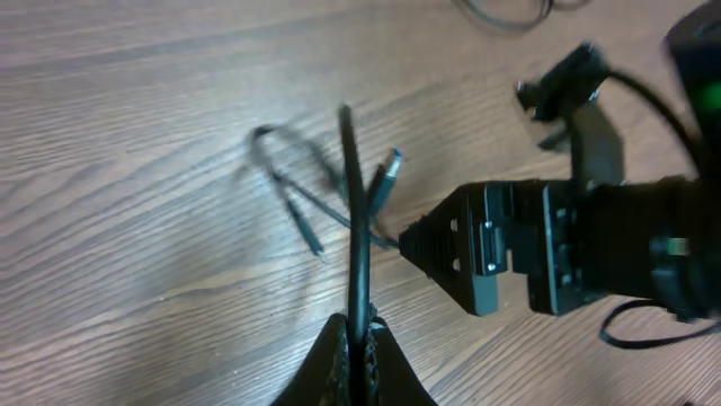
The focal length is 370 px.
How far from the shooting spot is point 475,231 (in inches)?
6.99

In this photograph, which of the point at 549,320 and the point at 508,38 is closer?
the point at 549,320

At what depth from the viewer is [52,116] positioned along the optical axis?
0.291 meters

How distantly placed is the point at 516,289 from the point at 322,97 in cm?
29.8

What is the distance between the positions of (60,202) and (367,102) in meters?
0.282

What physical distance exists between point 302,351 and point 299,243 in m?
0.098

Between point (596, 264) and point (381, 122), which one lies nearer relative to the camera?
point (596, 264)

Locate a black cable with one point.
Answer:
[359,226]

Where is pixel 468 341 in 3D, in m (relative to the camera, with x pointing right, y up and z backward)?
(0.113, -0.145, -0.386)

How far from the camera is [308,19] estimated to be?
370 millimetres

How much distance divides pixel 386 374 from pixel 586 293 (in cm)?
16.3

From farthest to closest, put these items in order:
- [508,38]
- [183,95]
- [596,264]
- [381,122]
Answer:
[508,38], [381,122], [183,95], [596,264]

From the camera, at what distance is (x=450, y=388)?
1.226ft

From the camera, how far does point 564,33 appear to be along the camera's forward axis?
48.5cm

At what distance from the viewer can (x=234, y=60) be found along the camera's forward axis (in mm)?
342

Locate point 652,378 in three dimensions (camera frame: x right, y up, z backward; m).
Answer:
(0.371, -0.223, -0.462)

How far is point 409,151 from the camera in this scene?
390 millimetres

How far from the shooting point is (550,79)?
19.8cm
